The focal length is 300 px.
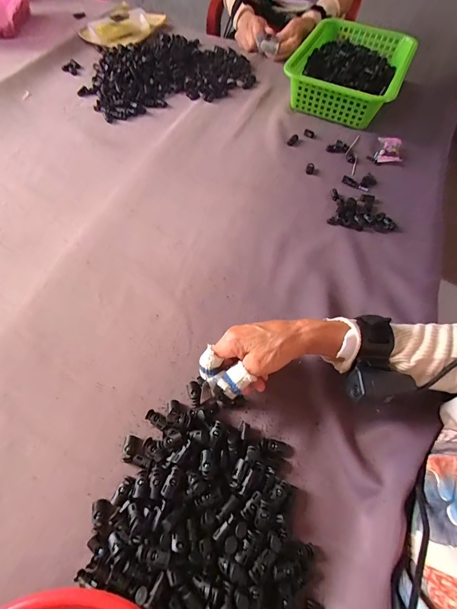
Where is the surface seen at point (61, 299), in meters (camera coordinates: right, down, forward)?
(-0.228, -0.007, 0.416)

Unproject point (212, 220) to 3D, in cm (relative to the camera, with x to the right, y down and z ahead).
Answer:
(-2.7, -14.2, 51.3)

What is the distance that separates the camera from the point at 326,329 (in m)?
0.32

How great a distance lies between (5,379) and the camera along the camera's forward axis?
0.36m

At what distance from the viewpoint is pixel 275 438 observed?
0.35 metres

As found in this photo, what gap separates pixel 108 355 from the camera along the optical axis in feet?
1.26

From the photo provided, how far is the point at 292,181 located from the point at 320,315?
286 mm

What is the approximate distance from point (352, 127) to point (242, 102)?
24.2cm

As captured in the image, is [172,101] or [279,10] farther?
[279,10]

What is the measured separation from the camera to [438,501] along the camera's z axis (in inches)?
10.90

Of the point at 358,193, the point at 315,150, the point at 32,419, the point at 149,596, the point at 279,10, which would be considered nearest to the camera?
the point at 149,596

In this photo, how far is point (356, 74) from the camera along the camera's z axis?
25.10 inches

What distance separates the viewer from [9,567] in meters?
0.28

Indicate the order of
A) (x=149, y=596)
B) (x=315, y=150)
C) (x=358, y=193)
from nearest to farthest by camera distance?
(x=149, y=596)
(x=358, y=193)
(x=315, y=150)

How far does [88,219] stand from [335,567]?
0.55m

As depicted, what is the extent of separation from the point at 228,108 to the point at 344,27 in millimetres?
349

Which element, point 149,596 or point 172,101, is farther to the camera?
point 172,101

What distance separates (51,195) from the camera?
0.52 meters

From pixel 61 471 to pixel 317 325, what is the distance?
0.31 m

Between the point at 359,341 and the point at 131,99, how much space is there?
664 millimetres

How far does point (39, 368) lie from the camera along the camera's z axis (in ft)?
1.23

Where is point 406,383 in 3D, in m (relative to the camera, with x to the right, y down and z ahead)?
(0.185, 0.082, 0.316)

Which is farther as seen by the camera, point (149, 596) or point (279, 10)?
point (279, 10)
